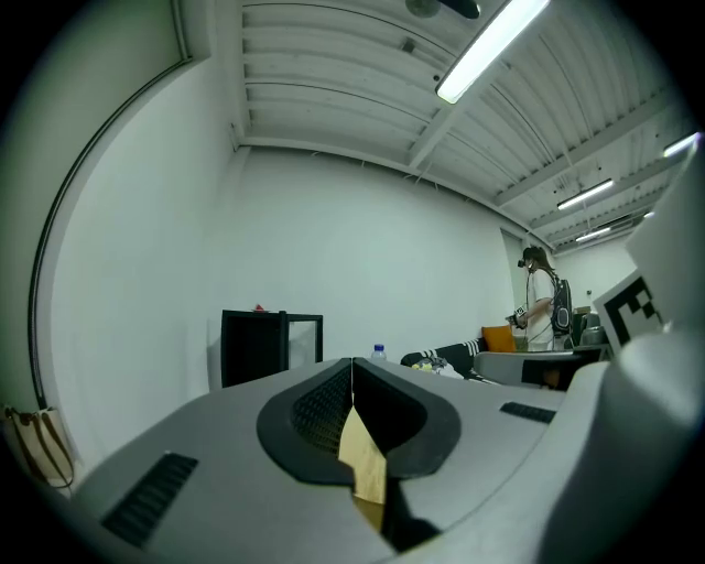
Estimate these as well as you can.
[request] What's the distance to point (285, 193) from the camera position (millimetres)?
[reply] 1425 mm
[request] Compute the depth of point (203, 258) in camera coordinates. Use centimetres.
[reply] 106.5 cm
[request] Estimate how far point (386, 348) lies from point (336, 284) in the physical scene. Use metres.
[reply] 0.717 m
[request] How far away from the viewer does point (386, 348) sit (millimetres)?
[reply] 1397 mm
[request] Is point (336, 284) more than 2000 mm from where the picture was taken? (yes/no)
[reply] no
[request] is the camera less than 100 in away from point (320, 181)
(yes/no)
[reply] yes
